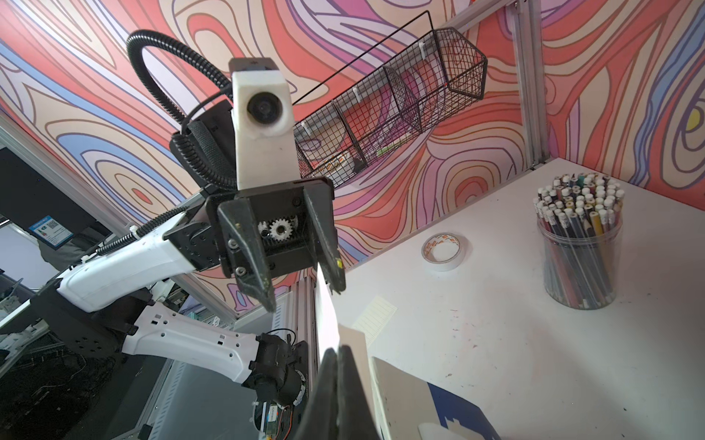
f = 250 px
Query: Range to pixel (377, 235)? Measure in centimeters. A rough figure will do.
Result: 75
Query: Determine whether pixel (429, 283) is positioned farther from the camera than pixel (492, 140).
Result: No.
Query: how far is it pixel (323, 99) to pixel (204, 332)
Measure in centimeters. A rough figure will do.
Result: 49
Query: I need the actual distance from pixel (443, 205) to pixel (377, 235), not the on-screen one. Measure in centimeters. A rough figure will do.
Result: 21
